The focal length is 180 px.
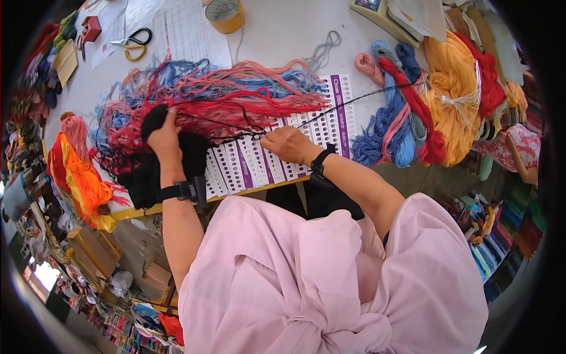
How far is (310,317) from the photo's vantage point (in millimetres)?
111

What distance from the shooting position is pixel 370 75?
1.237 ft

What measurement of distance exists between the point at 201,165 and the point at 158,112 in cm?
19.6

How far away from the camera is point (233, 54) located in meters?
0.368

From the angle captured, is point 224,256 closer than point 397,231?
No

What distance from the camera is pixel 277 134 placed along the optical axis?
0.429 m

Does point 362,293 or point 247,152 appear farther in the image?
point 247,152

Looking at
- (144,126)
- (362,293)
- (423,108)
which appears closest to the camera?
(362,293)

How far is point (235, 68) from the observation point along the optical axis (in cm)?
38.0

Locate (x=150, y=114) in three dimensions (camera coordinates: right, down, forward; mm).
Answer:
(-255, -130, 285)

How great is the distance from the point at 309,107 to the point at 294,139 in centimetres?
9.7

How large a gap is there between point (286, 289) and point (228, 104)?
393 millimetres

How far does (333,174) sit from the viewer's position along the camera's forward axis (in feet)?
1.206

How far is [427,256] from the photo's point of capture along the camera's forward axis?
0.117 m

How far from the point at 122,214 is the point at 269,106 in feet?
2.452

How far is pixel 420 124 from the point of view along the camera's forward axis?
402 mm

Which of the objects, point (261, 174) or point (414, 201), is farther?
point (261, 174)

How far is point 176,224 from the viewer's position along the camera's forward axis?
10.89 inches

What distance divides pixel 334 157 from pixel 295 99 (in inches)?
6.77

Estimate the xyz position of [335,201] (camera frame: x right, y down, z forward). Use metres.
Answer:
(0.167, 0.066, 0.495)

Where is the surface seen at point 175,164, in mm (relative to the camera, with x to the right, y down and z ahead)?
(-192, -27, 305)

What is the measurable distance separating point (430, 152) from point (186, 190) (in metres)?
0.748

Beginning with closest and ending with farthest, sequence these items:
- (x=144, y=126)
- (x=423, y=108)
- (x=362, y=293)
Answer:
1. (x=362, y=293)
2. (x=144, y=126)
3. (x=423, y=108)
